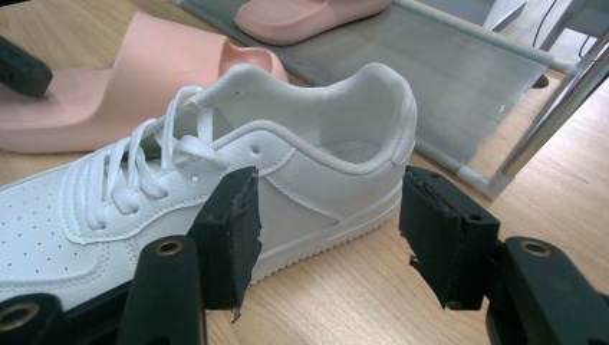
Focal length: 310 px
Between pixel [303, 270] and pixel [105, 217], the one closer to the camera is pixel [105, 217].
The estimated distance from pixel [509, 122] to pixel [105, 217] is 35.1 cm.
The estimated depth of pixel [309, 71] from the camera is 34.7 cm.
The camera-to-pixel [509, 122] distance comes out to 31.1 cm.
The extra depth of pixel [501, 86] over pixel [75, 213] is 19.6 cm.
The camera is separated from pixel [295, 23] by 36.3 cm.
